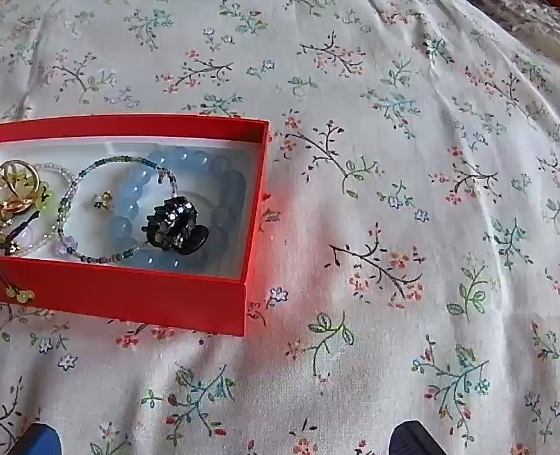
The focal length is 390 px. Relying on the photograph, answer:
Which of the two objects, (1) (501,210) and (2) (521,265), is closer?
(2) (521,265)

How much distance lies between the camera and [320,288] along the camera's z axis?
199 millimetres

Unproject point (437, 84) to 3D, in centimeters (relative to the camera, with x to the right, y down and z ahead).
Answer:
(13.8, -12.9, 31.1)

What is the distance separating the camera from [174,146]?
0.200 metres

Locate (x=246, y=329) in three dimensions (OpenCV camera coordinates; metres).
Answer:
(-0.016, 0.049, 0.187)

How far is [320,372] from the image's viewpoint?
17.1 cm

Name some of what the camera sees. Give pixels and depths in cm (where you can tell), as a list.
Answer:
- blue bead bracelet (122, 228)
- gold cage charm (12, 189): 17.9 cm
- red box (122, 293): 15.6 cm

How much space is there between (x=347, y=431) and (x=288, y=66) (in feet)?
0.889

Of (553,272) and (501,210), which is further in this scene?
(501,210)

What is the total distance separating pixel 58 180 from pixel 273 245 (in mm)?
125

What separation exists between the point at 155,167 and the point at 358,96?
0.568ft

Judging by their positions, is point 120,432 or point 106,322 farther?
point 106,322

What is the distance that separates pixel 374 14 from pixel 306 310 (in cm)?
30.2

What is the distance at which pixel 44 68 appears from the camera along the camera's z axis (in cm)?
29.0

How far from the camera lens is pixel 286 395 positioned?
16.5 centimetres

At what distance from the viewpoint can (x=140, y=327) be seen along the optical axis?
7.19 inches

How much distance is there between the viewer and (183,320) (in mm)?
176

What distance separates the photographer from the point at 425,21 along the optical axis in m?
0.340
